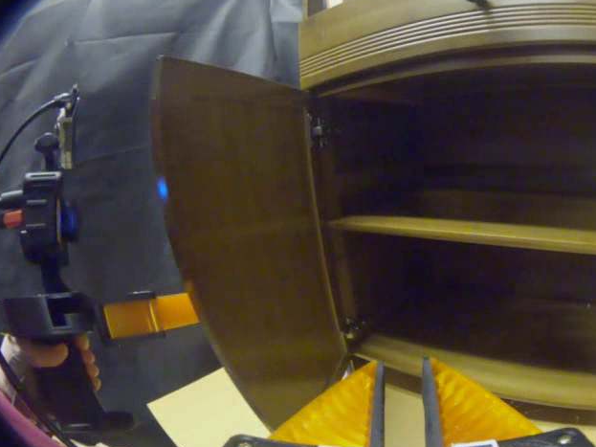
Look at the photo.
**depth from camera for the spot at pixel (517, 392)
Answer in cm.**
30.7 cm

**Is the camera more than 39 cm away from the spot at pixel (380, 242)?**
yes

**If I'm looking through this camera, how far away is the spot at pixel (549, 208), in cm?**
33.8 cm

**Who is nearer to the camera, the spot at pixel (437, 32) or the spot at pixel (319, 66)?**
the spot at pixel (437, 32)

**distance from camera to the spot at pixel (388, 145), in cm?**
56.9 cm

